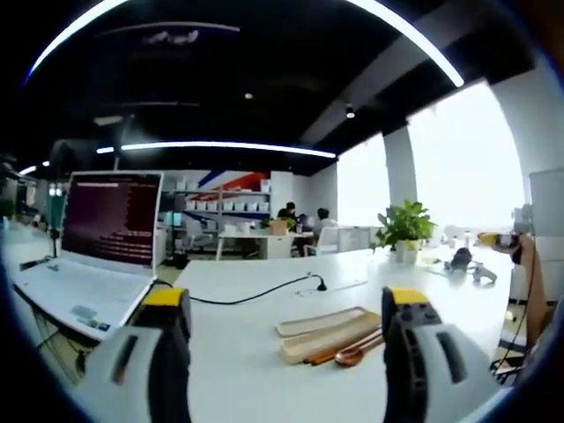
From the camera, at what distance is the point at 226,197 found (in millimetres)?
5047

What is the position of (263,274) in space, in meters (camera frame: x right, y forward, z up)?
(-0.110, 0.804, -0.299)

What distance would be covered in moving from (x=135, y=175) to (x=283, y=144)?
150.72 inches

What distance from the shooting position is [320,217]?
125.50 inches

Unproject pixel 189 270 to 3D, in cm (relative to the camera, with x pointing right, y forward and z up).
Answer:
(-46.7, 75.4, -29.4)

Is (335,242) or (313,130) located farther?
(313,130)

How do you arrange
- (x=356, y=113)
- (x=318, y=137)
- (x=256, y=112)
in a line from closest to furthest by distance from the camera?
(x=356, y=113)
(x=256, y=112)
(x=318, y=137)

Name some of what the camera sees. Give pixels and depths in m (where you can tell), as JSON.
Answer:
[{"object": "black cable", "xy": [230, 303]}, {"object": "beige cutlery case", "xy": [328, 338], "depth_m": 0.303}, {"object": "wooden spoon", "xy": [356, 353], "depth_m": 0.229}, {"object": "open laptop", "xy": [104, 242]}]

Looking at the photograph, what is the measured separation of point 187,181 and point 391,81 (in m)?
5.425

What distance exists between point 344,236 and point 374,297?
221.6 cm

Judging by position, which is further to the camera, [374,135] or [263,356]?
[374,135]

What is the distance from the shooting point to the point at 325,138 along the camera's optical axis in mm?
3826

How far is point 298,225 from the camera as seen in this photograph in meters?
3.390

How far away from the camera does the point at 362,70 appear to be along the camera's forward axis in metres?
1.623

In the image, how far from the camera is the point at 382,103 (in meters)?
2.283

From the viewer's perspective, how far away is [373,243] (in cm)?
103.6

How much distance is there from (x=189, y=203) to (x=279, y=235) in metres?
3.130

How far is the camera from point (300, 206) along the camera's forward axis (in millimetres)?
5702
